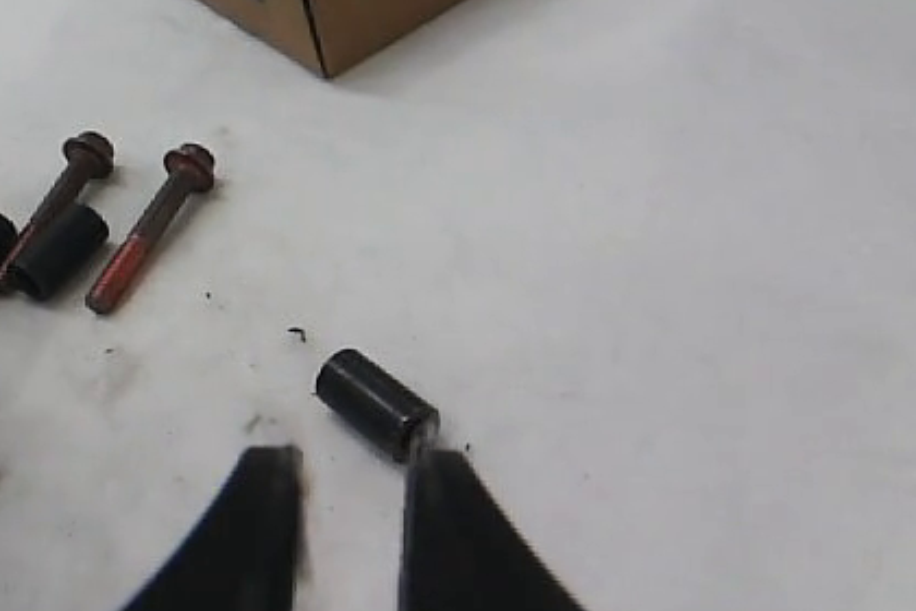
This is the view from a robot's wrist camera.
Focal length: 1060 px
<question>How far away from the viewer does the lone sleeve seen at (378, 404) sit? Round it. Spell it out.</question>
<answer>Eleven inches.</answer>
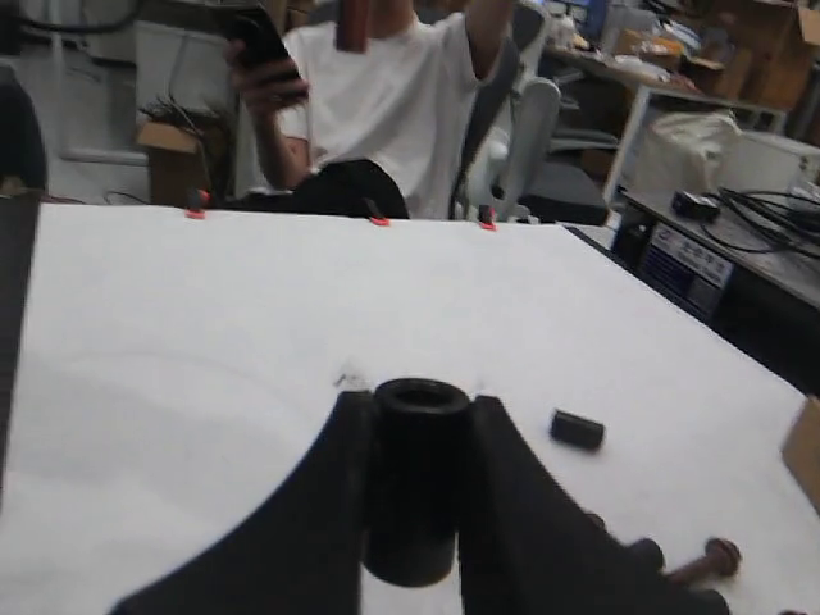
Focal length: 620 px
<question>How far away from the viewer does the thick black sleeve seen at (413, 506) sit? Round it. Spell it out.</question>
<answer>Four inches.</answer>
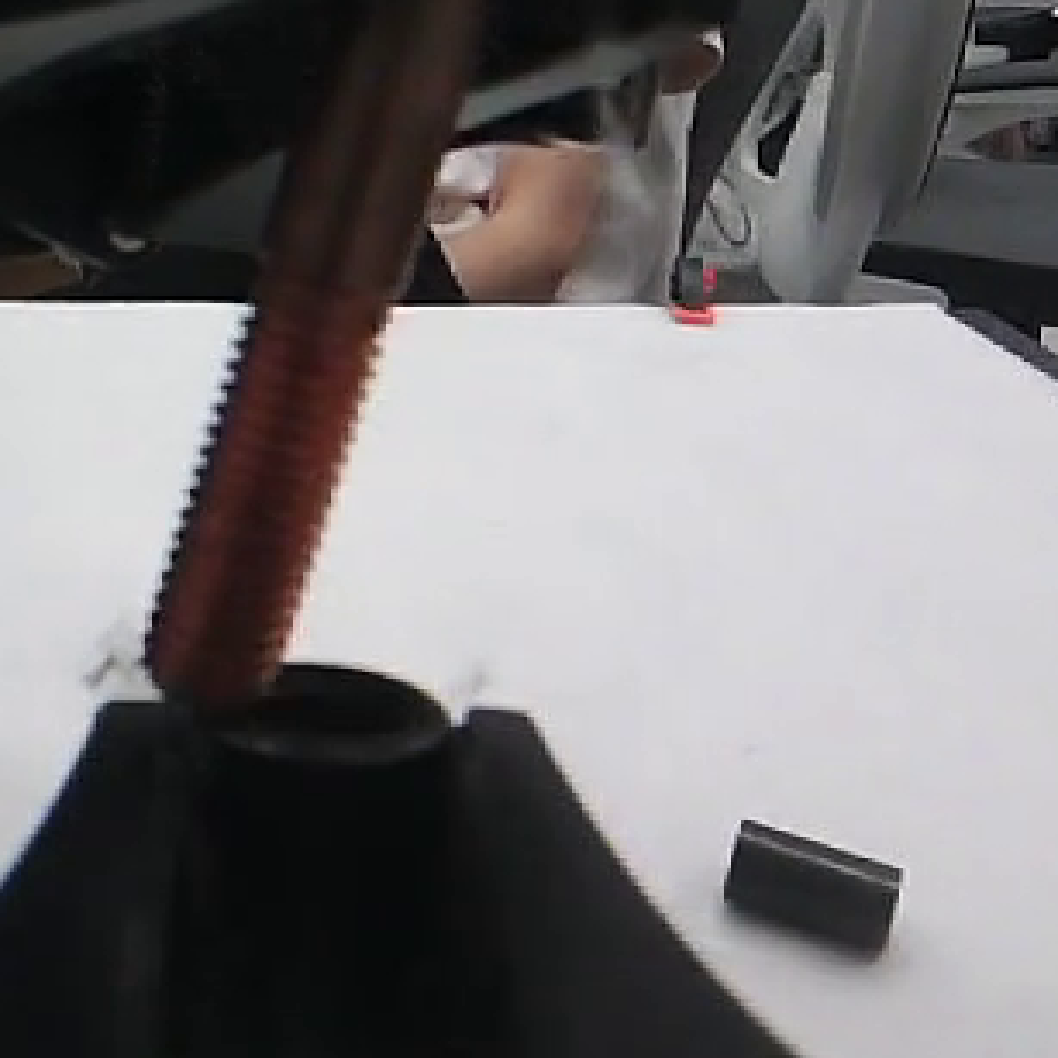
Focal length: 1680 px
<question>How far away from the viewer does the spare black sleeve seen at (808, 883) sit? Round it. Spell it out.</question>
<answer>Fourteen inches.</answer>
